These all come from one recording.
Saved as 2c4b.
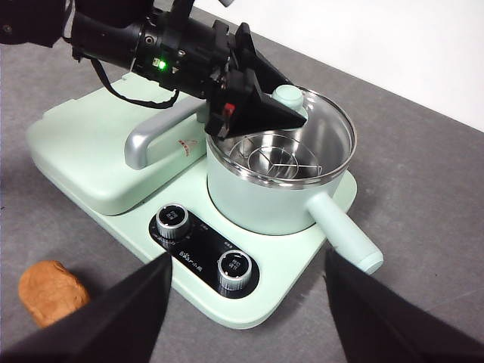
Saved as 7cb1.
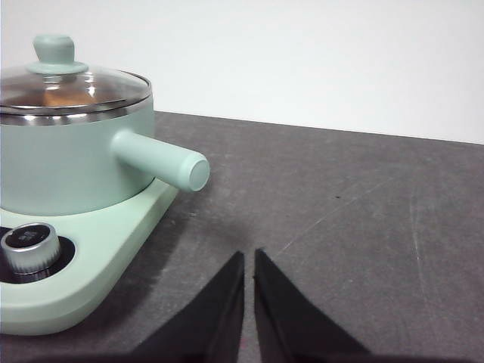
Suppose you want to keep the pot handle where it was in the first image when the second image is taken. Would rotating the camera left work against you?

no

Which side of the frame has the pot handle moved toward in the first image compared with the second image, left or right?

right

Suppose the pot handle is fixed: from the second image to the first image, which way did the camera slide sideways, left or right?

left

